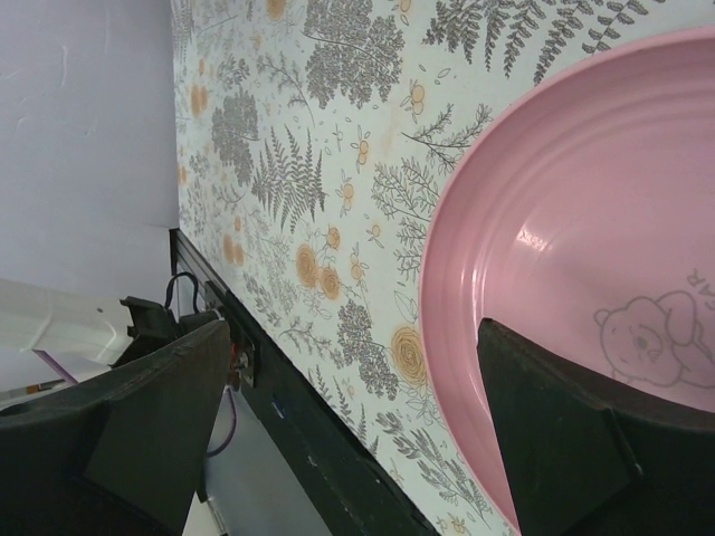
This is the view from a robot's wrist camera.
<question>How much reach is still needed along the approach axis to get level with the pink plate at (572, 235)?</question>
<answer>~4.4 cm.</answer>
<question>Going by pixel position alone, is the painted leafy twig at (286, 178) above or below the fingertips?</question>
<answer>Above.</answer>
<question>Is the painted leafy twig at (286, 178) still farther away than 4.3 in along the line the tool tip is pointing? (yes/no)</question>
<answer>Yes.</answer>
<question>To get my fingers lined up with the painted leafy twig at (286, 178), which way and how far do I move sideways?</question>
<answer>Left: 6.6 cm.</answer>
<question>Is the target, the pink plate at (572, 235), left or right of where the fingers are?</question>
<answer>Right.</answer>
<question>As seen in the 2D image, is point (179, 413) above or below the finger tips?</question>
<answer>Below.</answer>
